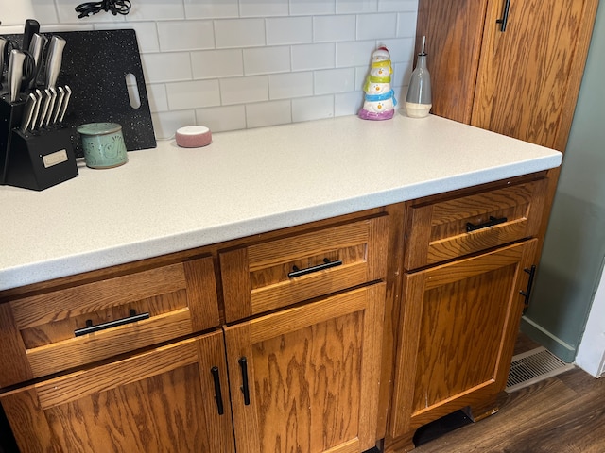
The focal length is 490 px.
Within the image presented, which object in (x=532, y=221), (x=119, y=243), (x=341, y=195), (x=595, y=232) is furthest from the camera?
(x=595, y=232)

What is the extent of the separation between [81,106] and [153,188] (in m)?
0.40

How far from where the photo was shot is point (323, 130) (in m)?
1.53

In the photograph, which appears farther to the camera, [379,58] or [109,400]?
[379,58]

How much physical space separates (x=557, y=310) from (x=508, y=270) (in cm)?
74

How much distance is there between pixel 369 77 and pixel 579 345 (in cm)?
129

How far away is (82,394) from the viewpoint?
0.96m

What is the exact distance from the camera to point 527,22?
1.45 metres

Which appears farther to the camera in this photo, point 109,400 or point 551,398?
point 551,398

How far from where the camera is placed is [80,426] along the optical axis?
1.00 m

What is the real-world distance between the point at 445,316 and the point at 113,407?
86 centimetres

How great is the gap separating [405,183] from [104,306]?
66 cm

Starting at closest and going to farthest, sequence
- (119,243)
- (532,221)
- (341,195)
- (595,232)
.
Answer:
(119,243)
(341,195)
(532,221)
(595,232)

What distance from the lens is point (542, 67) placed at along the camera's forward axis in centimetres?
154

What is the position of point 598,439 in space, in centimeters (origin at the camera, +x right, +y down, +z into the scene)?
(96, 69, 160)

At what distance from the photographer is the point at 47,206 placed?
1.01 meters

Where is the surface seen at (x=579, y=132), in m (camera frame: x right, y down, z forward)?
(0.96, -0.33, 1.71)

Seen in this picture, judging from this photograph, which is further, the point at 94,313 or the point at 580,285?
the point at 580,285

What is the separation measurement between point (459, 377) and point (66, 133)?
1.27 meters

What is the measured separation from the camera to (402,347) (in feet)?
4.31

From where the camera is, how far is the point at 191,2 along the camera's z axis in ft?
4.39

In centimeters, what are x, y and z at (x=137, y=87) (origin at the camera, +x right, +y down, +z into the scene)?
(-45, -38, 135)

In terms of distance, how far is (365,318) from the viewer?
121cm
